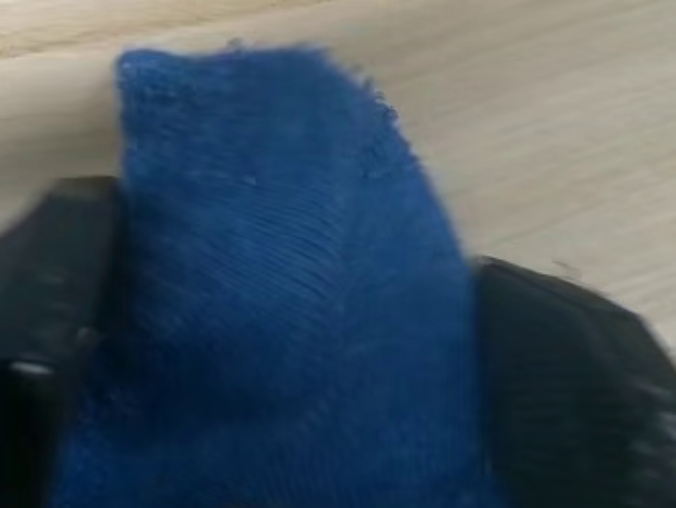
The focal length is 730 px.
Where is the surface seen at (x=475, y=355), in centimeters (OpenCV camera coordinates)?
(1.8, 1.3, 10.1)

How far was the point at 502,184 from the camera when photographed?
0.413 feet

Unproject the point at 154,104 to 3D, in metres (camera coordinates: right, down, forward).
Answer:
(-0.026, -0.021, 0.100)

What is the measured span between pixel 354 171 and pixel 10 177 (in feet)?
0.175

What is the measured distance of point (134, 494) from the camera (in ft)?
0.279

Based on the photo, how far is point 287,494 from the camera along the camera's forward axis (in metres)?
0.090

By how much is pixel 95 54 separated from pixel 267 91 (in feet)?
0.113

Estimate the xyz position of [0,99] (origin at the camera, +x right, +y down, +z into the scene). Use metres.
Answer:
(-0.054, -0.025, 0.111)

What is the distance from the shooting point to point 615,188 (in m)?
0.129

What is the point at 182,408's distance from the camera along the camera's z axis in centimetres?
9.0

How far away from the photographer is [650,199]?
0.129 meters

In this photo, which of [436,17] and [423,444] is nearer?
[423,444]

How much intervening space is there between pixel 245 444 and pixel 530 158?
0.231ft

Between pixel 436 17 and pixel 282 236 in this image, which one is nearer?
pixel 282 236

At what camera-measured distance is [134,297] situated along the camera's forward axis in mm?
92

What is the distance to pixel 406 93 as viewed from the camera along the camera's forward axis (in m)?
0.129

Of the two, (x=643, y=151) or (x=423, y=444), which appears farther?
(x=643, y=151)

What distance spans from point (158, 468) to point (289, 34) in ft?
0.255

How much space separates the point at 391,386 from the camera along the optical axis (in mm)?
97

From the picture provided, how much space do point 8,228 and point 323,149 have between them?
4.4 cm

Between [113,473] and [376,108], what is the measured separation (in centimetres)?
6.3
